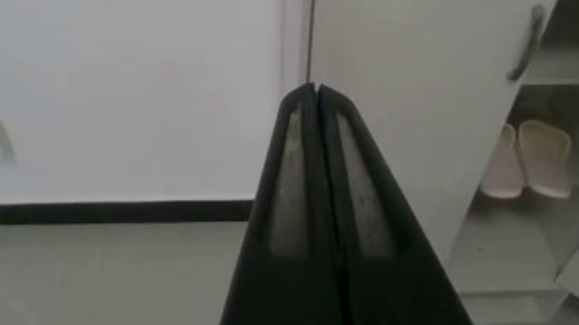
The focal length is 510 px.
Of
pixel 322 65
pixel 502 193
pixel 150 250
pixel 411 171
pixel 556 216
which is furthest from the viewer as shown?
pixel 150 250

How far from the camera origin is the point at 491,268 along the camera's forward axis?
81.6cm

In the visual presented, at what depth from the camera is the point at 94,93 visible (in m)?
0.755

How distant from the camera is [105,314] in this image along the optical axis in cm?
86.5

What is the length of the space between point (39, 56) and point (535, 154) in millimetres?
712

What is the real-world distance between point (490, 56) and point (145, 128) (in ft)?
1.803

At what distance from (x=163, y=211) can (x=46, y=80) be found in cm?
33.4

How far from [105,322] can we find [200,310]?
15.9 centimetres

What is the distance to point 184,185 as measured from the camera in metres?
0.920

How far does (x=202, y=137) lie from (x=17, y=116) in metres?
0.291

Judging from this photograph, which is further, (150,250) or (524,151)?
(150,250)

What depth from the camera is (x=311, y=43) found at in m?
0.425

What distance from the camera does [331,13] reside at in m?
0.406

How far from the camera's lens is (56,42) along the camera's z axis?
0.688m

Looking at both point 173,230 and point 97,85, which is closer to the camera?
point 97,85

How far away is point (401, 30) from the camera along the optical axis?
426mm

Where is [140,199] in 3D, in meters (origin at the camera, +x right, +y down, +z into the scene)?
(-0.276, 0.067, 0.940)

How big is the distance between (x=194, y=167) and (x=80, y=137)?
0.637ft

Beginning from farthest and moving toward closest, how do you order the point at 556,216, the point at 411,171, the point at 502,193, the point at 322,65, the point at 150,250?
the point at 150,250 > the point at 556,216 > the point at 502,193 > the point at 411,171 > the point at 322,65

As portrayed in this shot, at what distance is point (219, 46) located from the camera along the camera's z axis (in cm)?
70.9

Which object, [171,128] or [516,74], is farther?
[171,128]

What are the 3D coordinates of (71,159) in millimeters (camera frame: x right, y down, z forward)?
(-372, -6, 855)

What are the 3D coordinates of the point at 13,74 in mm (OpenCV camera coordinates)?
(-406, -129, 723)
